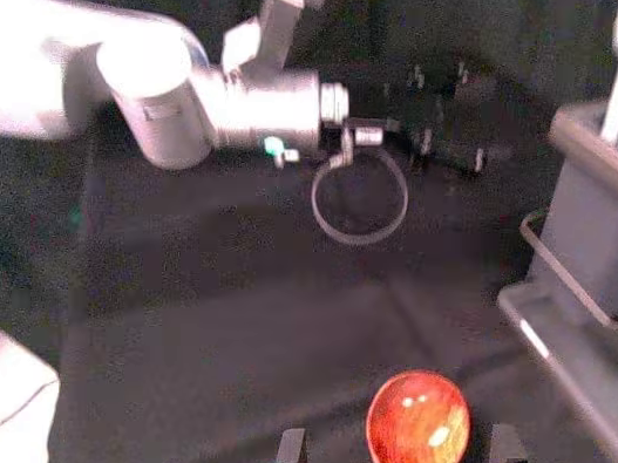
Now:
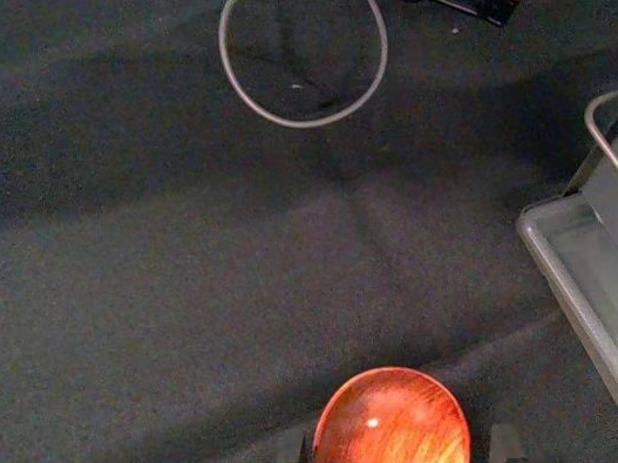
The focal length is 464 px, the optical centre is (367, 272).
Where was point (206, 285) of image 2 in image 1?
[292, 337]
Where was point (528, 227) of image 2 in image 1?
[502, 301]
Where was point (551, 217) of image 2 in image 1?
[517, 294]
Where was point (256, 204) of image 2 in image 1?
[323, 290]
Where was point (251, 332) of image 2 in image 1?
[321, 365]
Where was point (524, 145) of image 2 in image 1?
[501, 256]
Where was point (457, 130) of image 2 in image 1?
[455, 248]
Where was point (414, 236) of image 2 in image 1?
[428, 309]
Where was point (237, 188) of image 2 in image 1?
[311, 281]
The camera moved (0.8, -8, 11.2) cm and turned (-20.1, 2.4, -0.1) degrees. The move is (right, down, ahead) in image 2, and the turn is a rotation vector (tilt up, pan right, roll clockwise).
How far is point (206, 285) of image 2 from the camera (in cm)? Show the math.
Same point in image 1: (292, 337)
Lens distortion: small
Without the rotation = (292, 337) rotated by (20.1, -2.4, 0.1) degrees = (271, 172)
Disparity in y = 172 − 285 = -113 px
Pixels from centre = 172 − 272 = -100 px
Depth = (focal length × move down − pixels from centre × move ahead) / disparity = (464 × (-8) − (-100) × 11.2) / (-113) = (-3712 − (-1120)) / (-113) = -2592 / (-113) = 22.9 cm
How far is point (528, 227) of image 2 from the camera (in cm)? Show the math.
Same point in image 1: (502, 301)
Lens distortion: small
Without the rotation = (502, 301) rotated by (20.1, -2.4, 0.1) degrees = (486, 135)
Disparity in y = 135 − 227 = -92 px
Pixels from centre = 135 − 272 = -137 px
Depth = (focal length × move down − pixels from centre × move ahead) / disparity = (464 × (-8) − (-137) × 11.2) / (-92) = (-3712 − (-1534.4)) / (-92) = -2177.6 / (-92) = 23.7 cm
